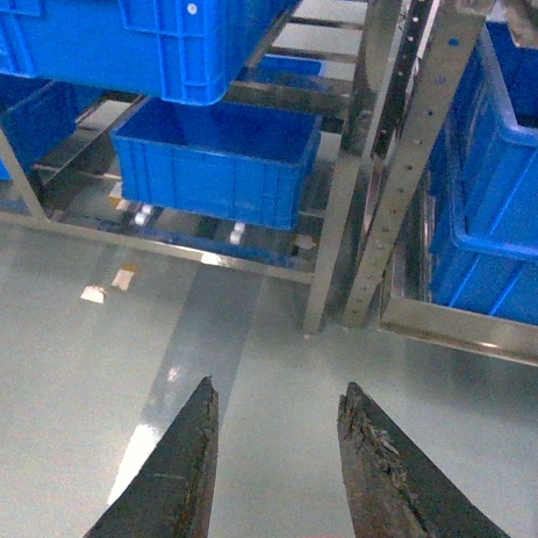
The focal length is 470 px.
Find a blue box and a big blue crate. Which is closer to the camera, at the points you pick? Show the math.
Blue box: at (179, 51), depth ≈ 52.0 cm
Big blue crate: at (223, 159), depth ≈ 94.7 cm
Comparison: 52.0 < 94.7
Closer: blue box
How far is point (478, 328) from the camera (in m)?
0.804
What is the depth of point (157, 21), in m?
0.501
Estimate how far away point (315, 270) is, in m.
0.944
